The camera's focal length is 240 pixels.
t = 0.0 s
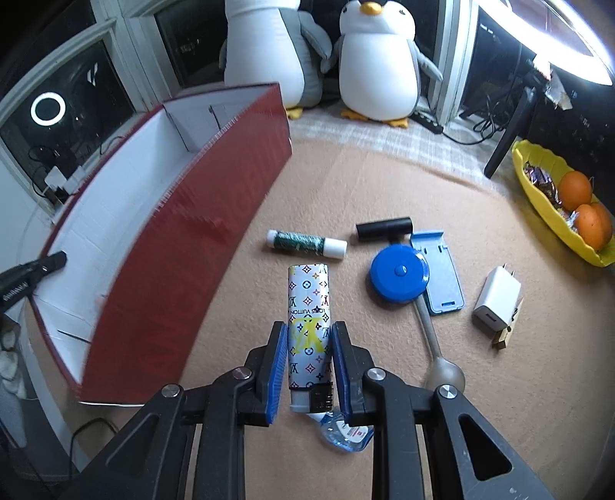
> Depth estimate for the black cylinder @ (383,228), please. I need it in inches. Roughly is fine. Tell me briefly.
Around 8 in.
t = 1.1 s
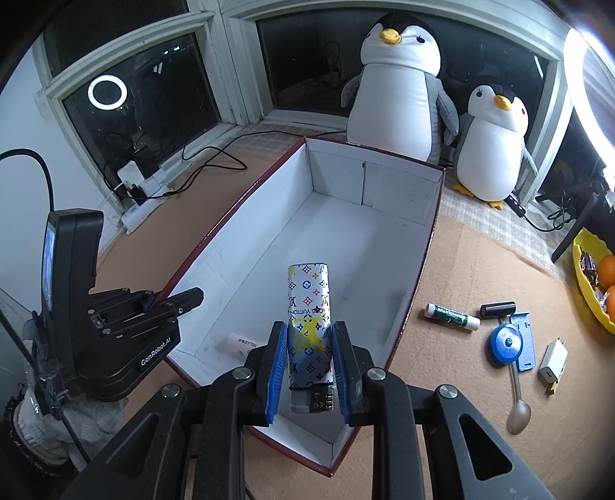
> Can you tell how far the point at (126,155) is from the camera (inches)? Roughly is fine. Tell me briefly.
Close to 13 in.
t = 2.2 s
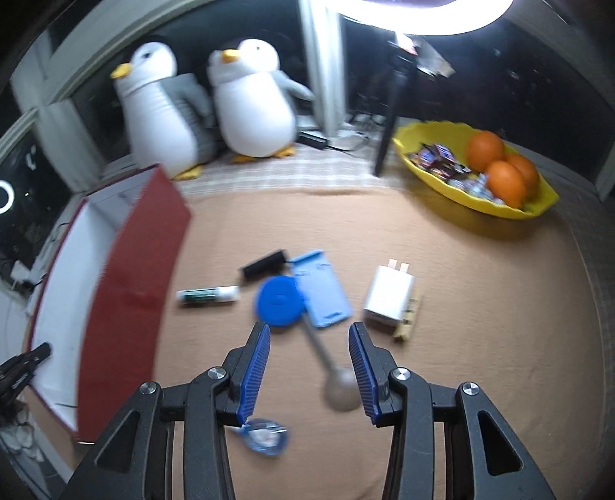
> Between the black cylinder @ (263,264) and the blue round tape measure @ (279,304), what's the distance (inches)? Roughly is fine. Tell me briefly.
Around 2 in.
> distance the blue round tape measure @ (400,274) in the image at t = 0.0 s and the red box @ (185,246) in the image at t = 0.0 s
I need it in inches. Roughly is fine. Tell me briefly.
approx 6 in
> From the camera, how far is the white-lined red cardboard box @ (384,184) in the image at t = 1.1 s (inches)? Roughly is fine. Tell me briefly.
Looks like 12 in.
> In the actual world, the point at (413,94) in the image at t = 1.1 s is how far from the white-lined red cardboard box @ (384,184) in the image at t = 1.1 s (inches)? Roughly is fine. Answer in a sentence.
That's roughly 6 in.
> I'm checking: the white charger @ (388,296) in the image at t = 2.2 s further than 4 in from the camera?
yes
